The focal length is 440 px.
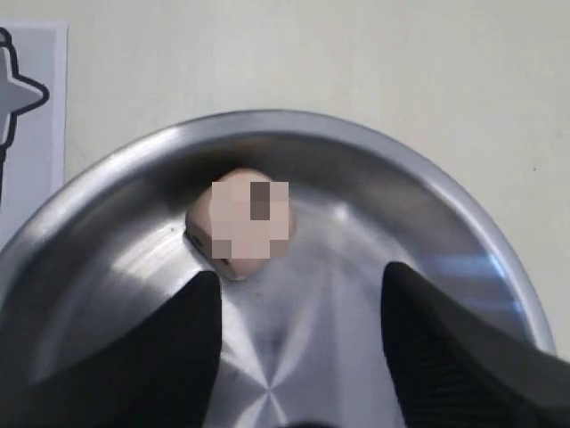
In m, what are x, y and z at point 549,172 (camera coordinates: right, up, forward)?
(0.138, 0.013, 0.232)

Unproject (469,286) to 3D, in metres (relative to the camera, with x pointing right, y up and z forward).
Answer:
(0.069, -0.033, 0.164)

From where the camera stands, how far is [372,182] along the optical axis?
0.162 metres

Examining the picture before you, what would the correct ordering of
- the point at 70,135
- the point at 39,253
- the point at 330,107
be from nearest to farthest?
the point at 39,253
the point at 70,135
the point at 330,107

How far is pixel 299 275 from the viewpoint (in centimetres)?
17.7

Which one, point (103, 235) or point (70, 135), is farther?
point (70, 135)

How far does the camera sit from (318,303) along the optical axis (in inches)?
6.96

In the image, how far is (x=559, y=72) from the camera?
0.253 m

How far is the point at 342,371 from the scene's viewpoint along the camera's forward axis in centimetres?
17.3

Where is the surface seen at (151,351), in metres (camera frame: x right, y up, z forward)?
(-0.023, -0.026, 0.075)

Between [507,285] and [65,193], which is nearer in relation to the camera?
[65,193]

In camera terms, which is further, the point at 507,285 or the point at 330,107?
the point at 330,107

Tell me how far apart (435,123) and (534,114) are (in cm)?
6.5

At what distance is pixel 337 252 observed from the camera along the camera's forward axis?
182 mm

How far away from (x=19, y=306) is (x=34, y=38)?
0.104 meters

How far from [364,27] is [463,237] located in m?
0.116

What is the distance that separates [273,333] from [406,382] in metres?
0.076

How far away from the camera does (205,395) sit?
0.102 meters

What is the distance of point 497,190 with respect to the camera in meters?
0.218

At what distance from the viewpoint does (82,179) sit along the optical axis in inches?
4.62

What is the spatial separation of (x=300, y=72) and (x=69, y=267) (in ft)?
0.410

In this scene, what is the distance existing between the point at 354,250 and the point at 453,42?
129 millimetres

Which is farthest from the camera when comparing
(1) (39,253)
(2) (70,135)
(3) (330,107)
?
(3) (330,107)
